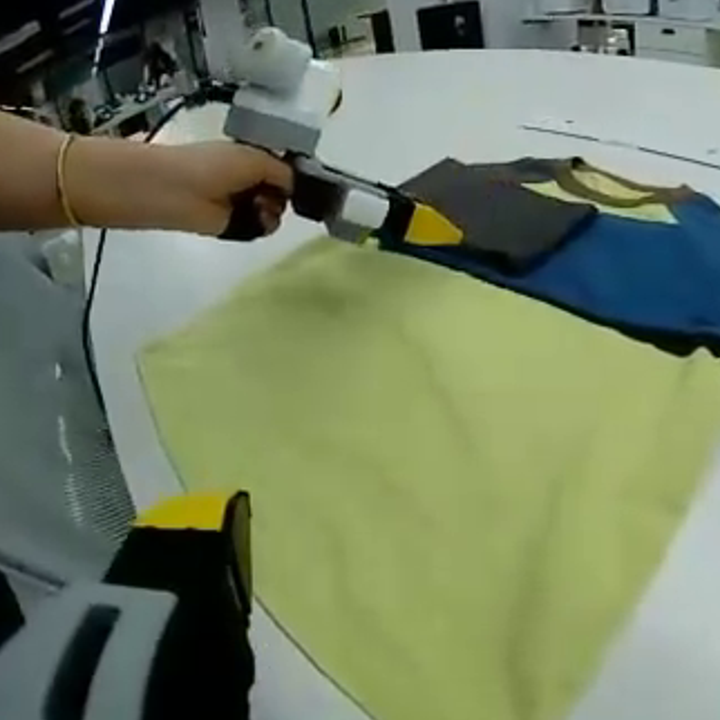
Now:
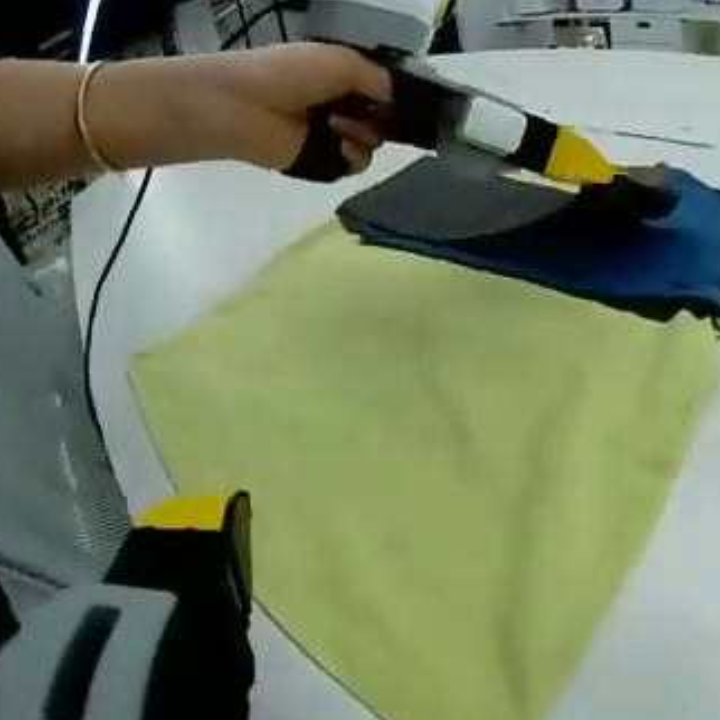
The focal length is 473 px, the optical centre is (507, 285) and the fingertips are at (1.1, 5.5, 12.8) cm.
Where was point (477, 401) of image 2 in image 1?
[487, 418]
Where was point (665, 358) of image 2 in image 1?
[681, 395]
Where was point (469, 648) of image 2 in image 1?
[474, 662]
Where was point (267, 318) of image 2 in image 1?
[276, 318]
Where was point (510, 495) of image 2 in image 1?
[521, 517]
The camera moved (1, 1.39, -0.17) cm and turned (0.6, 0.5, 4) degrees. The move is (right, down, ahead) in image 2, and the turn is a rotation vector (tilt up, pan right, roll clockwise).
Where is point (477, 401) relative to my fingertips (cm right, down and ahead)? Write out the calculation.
Match in image 1: (487, 418)
Lens distortion: too large to triangulate
Depth by eye ≈ 22.5 cm
Right of the camera ≈ -1.5 cm
Down from the camera ≈ 5.7 cm
Offset = (right, down, depth) − fingertips = (-1.5, 5.7, 22.5) − (1.1, 5.5, 12.8) = (-2.6, 0.2, 9.7) cm
Between the fingers? no
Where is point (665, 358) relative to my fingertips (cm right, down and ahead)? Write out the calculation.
Match in image 1: (681, 395)
Lens distortion: too large to triangulate
Depth by eye ≈ 22.9 cm
Right of the camera ≈ 8.0 cm
Down from the camera ≈ 3.7 cm
Offset = (right, down, depth) − fingertips = (8.0, 3.7, 22.9) − (1.1, 5.5, 12.8) = (6.9, -1.8, 10.1) cm
Between the fingers? no
